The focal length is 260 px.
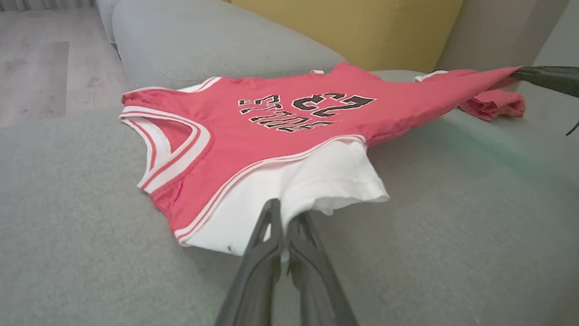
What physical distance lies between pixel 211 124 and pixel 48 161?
159mm

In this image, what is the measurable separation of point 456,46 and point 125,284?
107.4cm

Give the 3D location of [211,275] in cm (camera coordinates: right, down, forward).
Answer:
(-5.3, 7.6, 17.0)

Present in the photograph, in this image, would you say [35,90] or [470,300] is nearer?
[470,300]

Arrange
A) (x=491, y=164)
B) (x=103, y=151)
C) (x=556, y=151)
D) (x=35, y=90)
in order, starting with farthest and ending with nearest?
(x=35, y=90) → (x=556, y=151) → (x=491, y=164) → (x=103, y=151)

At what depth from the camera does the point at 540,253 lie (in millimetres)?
241

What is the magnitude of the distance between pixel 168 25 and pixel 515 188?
895mm

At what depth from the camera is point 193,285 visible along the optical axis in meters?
0.16

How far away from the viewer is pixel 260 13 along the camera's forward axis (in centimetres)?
126.0

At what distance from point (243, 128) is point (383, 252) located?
0.602 ft

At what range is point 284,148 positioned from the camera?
0.24 meters

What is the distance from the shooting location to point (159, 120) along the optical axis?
296 millimetres

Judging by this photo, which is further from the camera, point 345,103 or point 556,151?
point 556,151

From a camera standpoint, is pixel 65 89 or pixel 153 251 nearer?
pixel 153 251

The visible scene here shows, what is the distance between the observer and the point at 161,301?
0.502 ft

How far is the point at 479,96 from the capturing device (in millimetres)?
440

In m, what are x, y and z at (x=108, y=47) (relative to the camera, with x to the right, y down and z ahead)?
(-1.184, -0.757, 1.717)

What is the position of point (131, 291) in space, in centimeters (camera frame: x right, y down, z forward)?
(-9.9, 8.1, 15.4)

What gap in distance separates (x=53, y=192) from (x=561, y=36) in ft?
4.36

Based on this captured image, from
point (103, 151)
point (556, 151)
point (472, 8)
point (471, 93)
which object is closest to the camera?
point (103, 151)

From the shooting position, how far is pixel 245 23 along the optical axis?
87.2cm

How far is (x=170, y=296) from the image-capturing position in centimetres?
15.6

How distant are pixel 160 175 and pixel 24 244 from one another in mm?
104
